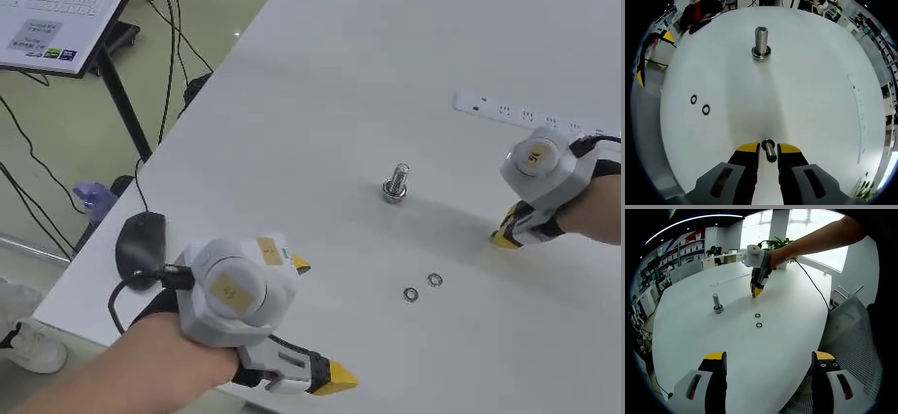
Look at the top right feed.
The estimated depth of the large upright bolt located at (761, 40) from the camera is 11 cm.
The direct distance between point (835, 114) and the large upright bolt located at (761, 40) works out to 19 cm.
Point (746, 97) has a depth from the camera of 15 cm.
